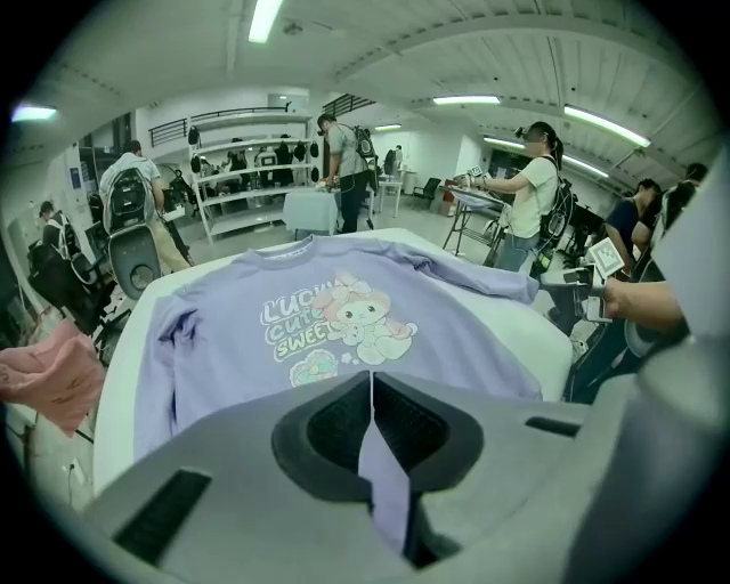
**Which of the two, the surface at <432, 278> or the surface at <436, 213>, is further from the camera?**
The surface at <436, 213>.

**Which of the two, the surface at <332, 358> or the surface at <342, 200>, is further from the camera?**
The surface at <342, 200>.

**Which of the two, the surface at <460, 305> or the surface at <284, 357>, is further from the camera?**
The surface at <460, 305>.

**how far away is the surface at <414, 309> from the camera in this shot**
26.6 centimeters.

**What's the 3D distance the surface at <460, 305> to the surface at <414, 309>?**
7.5 centimeters.

